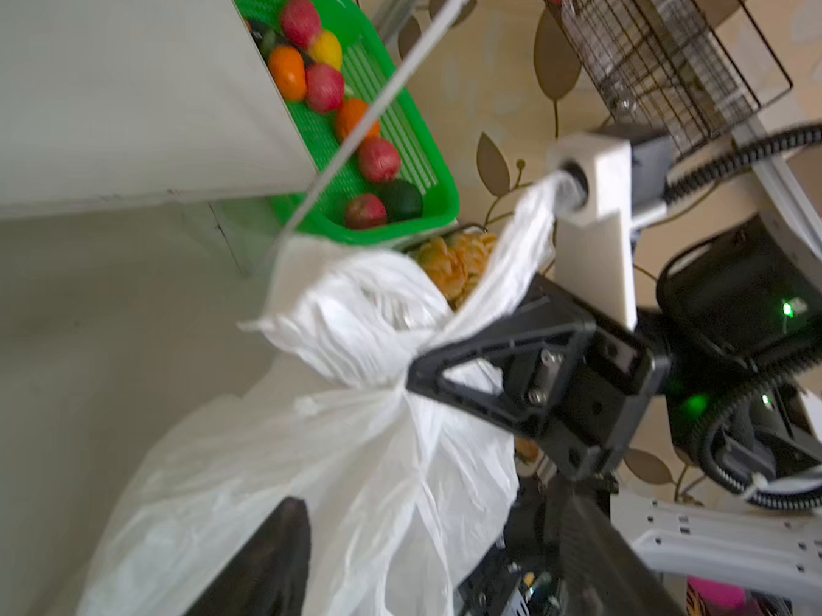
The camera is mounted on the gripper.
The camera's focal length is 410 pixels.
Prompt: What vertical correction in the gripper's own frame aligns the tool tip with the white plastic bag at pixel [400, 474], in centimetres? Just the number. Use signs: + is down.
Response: 5.8

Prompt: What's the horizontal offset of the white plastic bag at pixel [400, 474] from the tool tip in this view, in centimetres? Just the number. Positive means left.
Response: 1.5

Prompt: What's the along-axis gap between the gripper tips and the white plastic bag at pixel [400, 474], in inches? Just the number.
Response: 2.5

